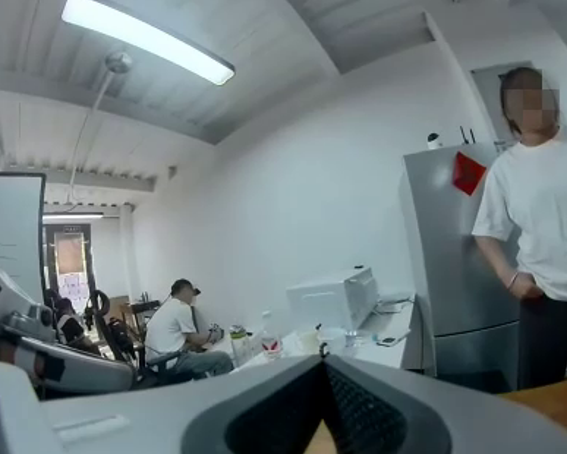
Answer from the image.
Which is the more faraway one, pixel column 388, row 103 or pixel column 479, row 191?
pixel column 388, row 103
I'm trying to figure out if pixel column 331, row 79 or pixel column 463, row 180 is closer to the camera. Which?
pixel column 463, row 180
How far does pixel column 321, row 78 lie from the point of view of this shot? Answer in metres. Round it.
~1.9 m
Judging from the image, how far is pixel column 321, row 78 from pixel column 314, row 138? Answer in metres. Round it.
~0.6 m
What depth would a depth sensor at the camera report for pixel column 314, row 138? Answer in metres. Round it.
~1.9 m
How far into the scene is pixel column 320, row 76, counting from the camera? Answer in metres. Round it.
~1.9 m
